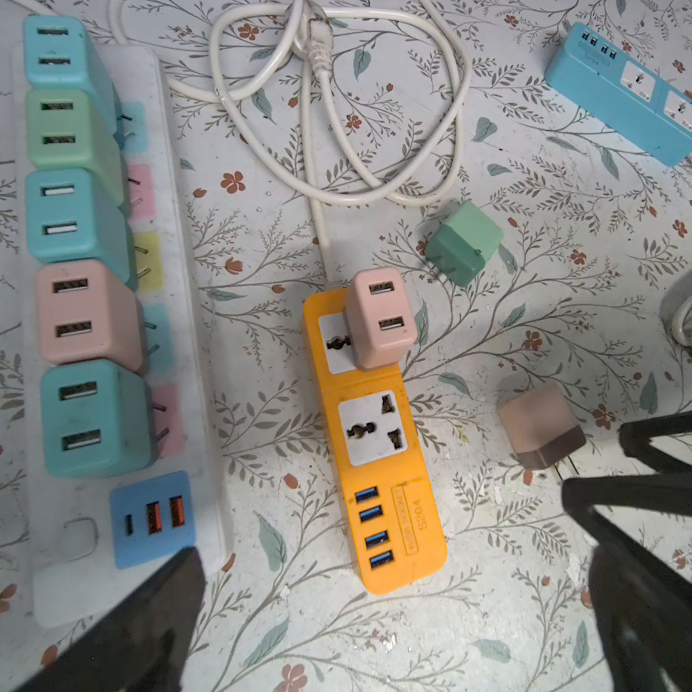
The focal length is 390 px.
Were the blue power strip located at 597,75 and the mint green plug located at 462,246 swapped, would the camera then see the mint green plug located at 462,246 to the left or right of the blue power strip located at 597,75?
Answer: Right.
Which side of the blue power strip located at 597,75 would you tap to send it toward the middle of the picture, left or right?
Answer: Right.
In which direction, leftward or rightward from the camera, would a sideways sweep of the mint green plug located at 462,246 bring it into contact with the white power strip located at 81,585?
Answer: Leftward.
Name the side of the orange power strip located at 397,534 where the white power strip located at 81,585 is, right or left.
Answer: Left.
